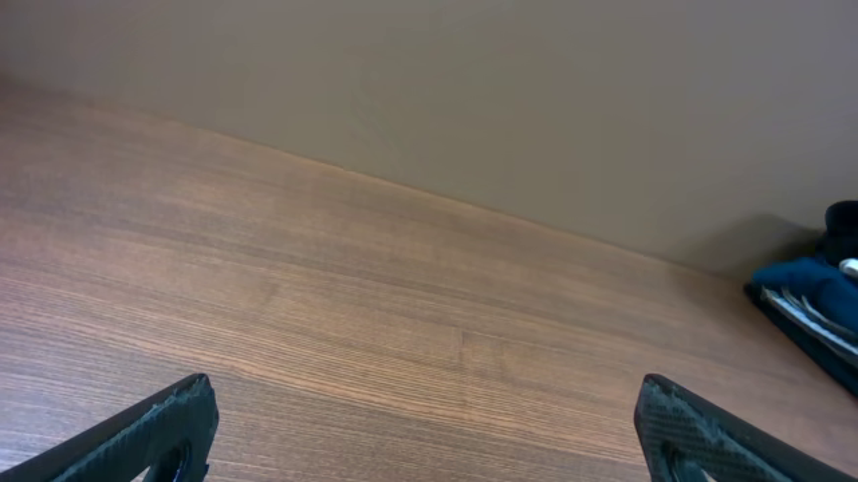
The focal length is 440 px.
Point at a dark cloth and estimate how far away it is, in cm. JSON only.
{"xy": [814, 280], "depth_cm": 53.8}
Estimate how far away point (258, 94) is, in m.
0.560
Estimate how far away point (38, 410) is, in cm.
22.8
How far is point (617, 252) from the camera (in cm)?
64.7
